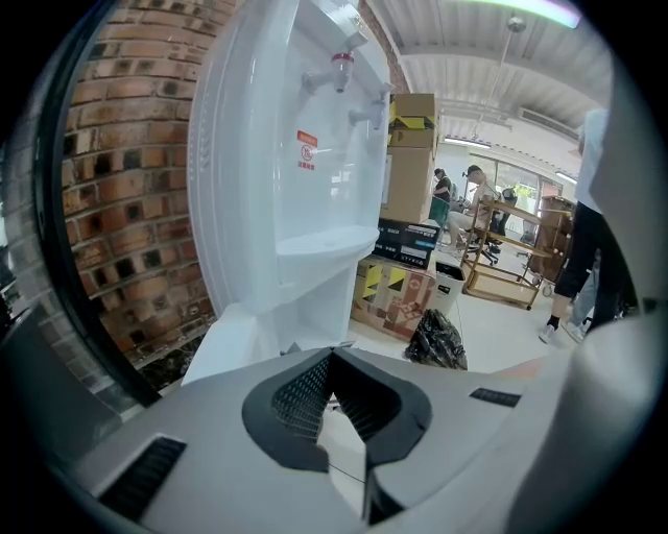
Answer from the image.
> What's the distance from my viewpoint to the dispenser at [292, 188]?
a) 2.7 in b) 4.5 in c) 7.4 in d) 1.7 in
c
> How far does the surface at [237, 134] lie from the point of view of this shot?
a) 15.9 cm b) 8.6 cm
b
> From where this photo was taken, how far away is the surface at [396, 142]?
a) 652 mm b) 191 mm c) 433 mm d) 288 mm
c
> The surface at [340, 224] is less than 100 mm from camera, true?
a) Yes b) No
b
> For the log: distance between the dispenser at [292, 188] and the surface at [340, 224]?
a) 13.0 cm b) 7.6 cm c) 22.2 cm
a
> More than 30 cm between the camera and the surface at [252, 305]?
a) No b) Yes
a
